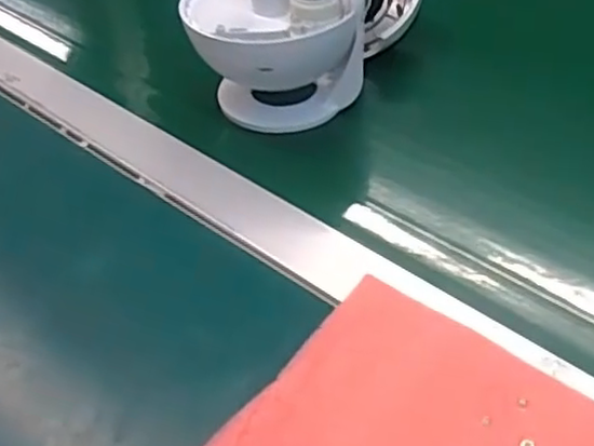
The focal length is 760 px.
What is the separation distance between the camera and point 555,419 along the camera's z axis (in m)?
0.323

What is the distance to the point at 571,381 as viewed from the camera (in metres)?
0.343

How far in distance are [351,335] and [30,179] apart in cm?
25.6

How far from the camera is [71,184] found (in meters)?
0.493

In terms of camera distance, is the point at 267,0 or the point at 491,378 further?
the point at 267,0

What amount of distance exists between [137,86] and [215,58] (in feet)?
3.797

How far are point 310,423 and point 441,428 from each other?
0.057m

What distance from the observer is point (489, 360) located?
34.7 cm

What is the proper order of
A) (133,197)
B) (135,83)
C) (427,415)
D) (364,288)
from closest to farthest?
(427,415), (364,288), (133,197), (135,83)

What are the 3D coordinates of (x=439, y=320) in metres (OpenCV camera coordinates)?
(0.069, 0.047, 0.364)

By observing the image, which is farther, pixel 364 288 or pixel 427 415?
pixel 364 288

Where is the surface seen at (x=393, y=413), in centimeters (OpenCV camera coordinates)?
(4.2, 8.3, 33.1)

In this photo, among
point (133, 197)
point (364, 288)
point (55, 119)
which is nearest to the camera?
point (364, 288)

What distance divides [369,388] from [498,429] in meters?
0.058

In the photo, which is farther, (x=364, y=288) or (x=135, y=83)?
(x=135, y=83)

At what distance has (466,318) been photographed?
37.0 cm

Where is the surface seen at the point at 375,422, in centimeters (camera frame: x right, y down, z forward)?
(3.4, 8.6, 32.8)

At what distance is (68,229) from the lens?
46.9 centimetres

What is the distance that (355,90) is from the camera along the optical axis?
1.684ft

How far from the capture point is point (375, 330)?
361mm

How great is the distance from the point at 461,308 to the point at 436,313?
0.76 inches

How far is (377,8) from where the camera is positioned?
1.873 ft

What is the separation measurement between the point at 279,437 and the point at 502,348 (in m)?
0.112
